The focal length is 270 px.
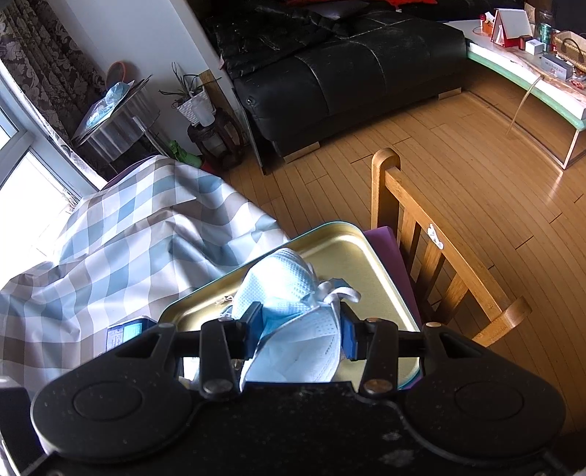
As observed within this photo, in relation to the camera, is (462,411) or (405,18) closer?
(462,411)

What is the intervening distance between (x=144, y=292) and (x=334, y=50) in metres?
0.965

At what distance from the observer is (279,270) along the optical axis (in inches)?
5.56

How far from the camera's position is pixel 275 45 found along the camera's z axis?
34.34 inches

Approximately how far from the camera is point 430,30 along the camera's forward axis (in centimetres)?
76.6

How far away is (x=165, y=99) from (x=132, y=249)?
80.2 centimetres

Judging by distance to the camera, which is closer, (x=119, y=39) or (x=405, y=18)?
(x=119, y=39)

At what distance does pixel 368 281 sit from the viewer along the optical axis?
30.0 cm

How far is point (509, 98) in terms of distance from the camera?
89.5 centimetres

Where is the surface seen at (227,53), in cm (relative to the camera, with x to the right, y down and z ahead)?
(-28.7, -74.0, 86.0)

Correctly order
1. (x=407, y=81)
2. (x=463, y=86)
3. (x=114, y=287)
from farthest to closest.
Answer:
1. (x=463, y=86)
2. (x=407, y=81)
3. (x=114, y=287)

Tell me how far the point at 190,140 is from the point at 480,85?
146.1 cm

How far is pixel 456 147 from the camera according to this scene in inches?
33.67

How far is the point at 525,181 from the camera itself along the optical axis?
0.685 m

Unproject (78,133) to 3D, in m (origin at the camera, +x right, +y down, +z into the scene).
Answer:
(-0.798, -0.388, 0.683)

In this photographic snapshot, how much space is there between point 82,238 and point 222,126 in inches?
27.94

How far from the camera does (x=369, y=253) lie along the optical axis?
312 millimetres

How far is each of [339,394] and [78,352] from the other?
62.2 cm

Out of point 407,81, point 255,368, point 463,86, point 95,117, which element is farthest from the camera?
point 463,86

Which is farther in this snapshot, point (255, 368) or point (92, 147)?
point (92, 147)

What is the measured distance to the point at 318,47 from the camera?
0.862m

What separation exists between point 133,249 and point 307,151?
78.4 centimetres

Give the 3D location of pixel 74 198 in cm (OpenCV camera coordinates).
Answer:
(-119.8, -23.0, 107.2)
